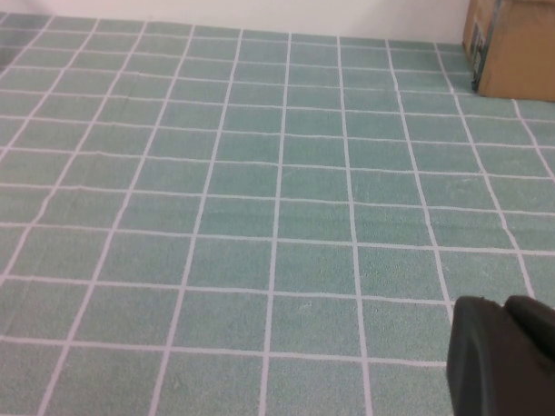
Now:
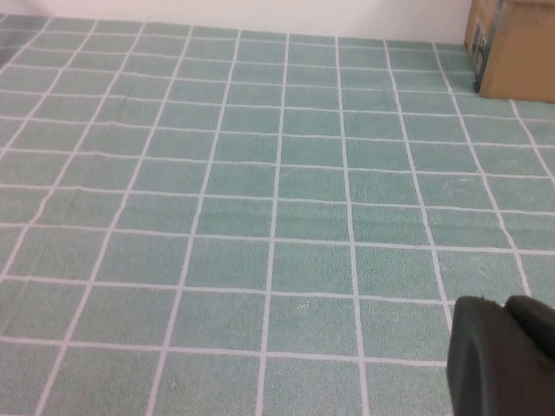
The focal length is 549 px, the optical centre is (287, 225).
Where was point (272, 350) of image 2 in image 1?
[275, 350]
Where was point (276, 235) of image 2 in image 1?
[279, 235]
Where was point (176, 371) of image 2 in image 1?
[179, 371]
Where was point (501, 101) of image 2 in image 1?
[503, 101]
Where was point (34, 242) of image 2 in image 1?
[36, 241]
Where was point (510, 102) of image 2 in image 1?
[513, 102]
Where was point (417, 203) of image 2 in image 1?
[419, 203]
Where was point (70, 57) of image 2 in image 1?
[72, 57]
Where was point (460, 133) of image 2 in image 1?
[462, 134]
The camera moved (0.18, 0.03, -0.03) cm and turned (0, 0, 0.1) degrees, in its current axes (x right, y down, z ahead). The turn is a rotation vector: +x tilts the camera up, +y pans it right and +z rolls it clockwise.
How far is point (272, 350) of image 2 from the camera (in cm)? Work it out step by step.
Match in image 1: (275, 350)
Lens distortion: small
With the camera's turn undone = (275, 350) rotated by (0, 0, -0.1) degrees = (275, 350)
Parallax in x = 275 - 272 = 3 px, too small to triangulate
Estimated depth ≈ 28.6 cm
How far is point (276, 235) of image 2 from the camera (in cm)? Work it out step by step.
Match in image 1: (279, 235)
Lens distortion: small
With the camera's turn undone = (279, 235) rotated by (0, 0, -0.1) degrees = (279, 235)
Parallax in x = 279 - 276 = 3 px, too small to triangulate
Estimated depth ≈ 35.1 cm
